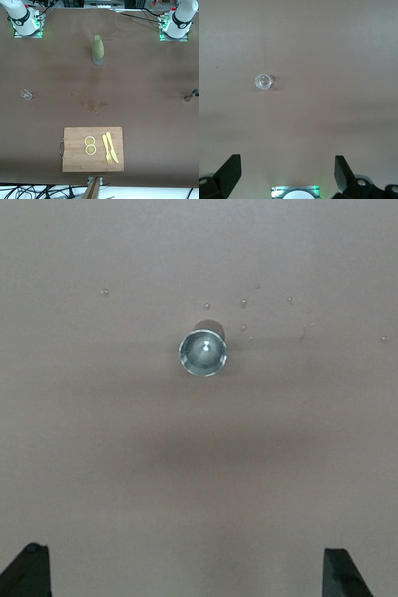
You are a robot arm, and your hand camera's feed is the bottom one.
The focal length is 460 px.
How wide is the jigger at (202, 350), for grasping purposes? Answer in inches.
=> About 2.2 inches, judging by the image.
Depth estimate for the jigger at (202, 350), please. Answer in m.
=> Somewhere near 0.549 metres.
